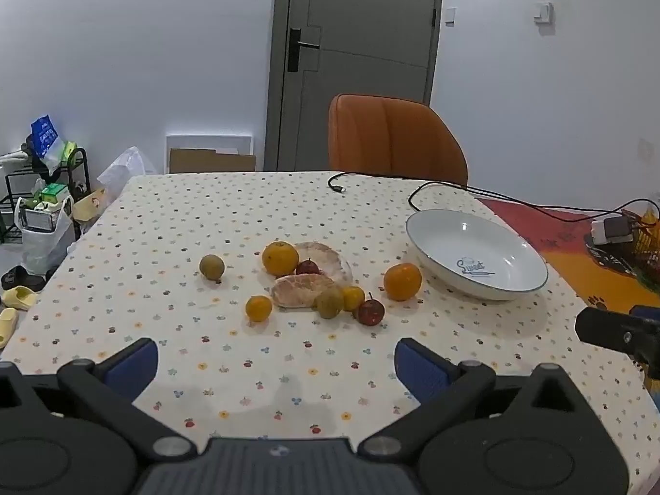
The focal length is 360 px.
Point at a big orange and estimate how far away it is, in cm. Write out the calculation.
Pixel: (402, 281)
Edge pixels: (402, 263), (402, 301)
Apparent span = 301 - 263 = 38 px
Real span ~ 4.0 cm
Depth = focal length * real span / apparent span = 360 * 4.0 / 38 = 37.9 cm
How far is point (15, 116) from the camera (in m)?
1.55
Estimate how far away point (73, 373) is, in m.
0.08
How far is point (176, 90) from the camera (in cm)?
164.0
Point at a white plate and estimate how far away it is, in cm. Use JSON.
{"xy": [519, 267], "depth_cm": 41.6}
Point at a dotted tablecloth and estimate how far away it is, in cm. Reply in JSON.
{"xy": [195, 222], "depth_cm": 49.6}
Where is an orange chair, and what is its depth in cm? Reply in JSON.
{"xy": [393, 139], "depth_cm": 88.1}
